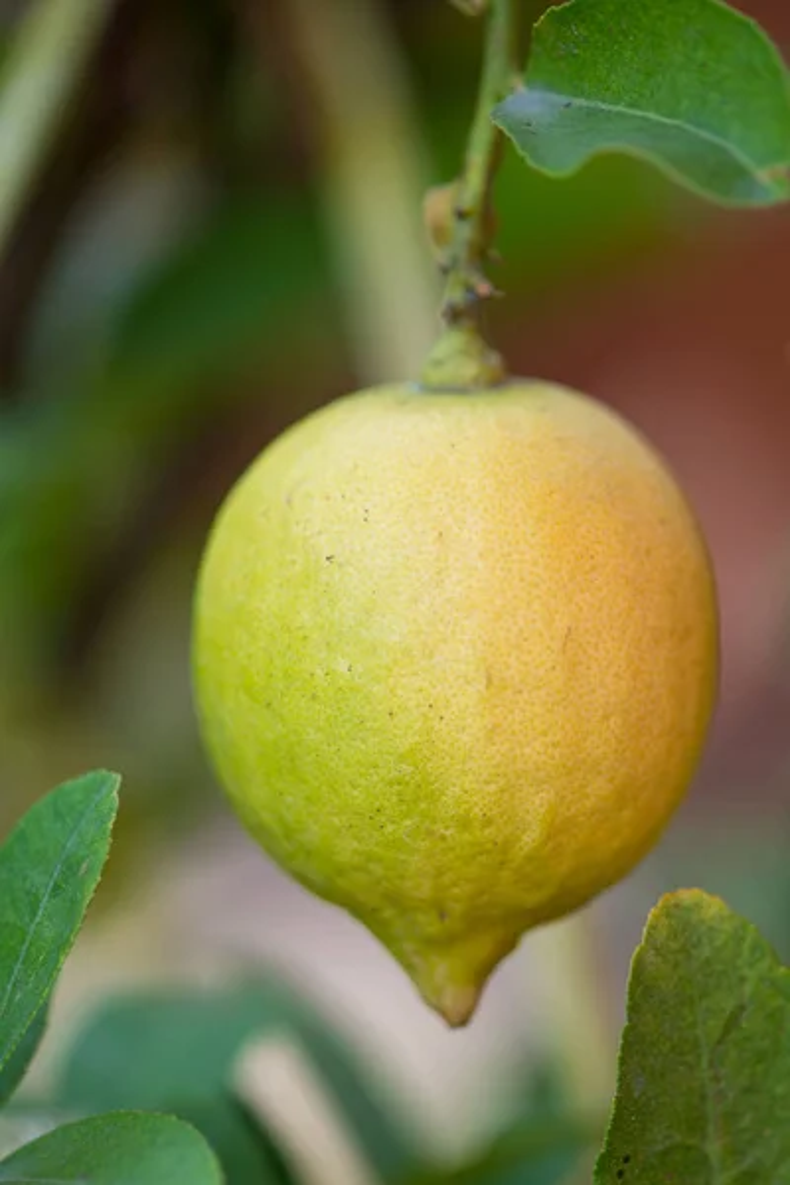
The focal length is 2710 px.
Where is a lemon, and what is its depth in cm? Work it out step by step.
Location: (457, 660)
Endpoints: (445, 1016), (469, 394)
Size in pixels = √((469 − 445)² + (1016 − 394)²) = 622 px
Physical size ≈ 7.8 cm
Depth = focal length × physical size ÷ size in pixels = 2710 × 7.8 ÷ 622 = 34.0 cm
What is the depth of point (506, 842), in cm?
33.5
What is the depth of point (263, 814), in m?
0.35
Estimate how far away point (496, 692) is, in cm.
33.0
